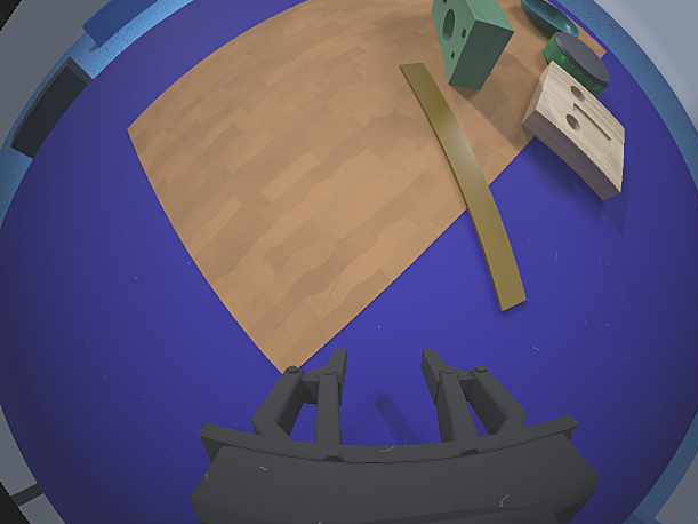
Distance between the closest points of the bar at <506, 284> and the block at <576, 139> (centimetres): 6.3
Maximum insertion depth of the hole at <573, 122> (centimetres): 0.8
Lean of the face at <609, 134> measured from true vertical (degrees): 86
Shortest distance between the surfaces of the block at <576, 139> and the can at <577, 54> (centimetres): 1.3
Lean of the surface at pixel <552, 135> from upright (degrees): 0
